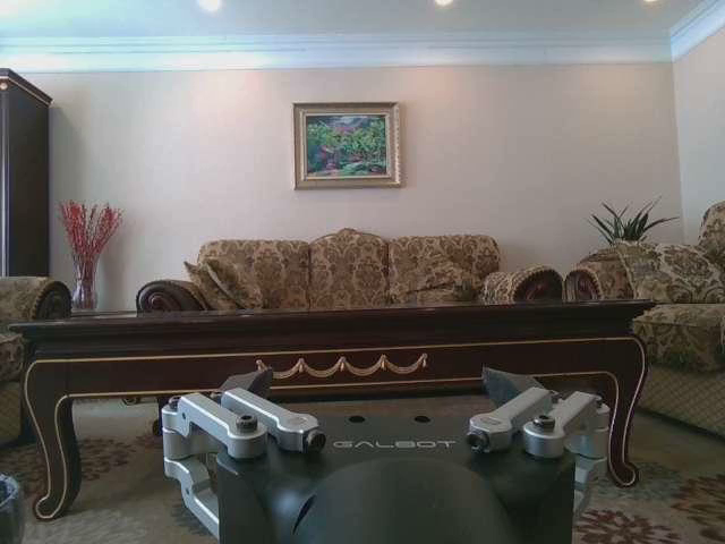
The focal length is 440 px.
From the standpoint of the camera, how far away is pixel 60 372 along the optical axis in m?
1.14

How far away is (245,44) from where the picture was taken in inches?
130.41

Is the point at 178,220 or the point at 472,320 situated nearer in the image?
the point at 472,320

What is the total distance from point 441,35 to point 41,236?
3.26m

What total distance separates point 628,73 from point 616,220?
127.7cm

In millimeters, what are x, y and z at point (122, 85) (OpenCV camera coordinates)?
(-1750, -1411, 3281)

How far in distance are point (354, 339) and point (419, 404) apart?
117.8 cm

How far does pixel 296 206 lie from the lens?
328.0cm

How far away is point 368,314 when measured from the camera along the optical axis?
1128mm

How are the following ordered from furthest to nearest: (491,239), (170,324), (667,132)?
1. (667,132)
2. (491,239)
3. (170,324)

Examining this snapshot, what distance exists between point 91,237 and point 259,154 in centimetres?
131.6

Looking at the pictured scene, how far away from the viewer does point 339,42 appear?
3.35m

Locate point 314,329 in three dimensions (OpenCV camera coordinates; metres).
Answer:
(-0.112, 0.143, 1.159)

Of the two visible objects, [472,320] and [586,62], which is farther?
[586,62]

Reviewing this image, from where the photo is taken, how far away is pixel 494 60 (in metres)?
3.41

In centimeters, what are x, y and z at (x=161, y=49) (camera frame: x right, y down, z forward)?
(-146.6, -168.5, 328.9)

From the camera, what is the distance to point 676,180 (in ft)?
11.17

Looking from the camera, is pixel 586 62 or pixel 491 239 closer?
pixel 491 239

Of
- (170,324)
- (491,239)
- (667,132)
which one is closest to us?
(170,324)

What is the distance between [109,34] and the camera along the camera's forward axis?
321.6 centimetres

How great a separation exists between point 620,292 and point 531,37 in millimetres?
2351

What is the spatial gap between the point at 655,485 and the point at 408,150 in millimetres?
2661

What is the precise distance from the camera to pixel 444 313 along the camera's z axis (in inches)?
45.90
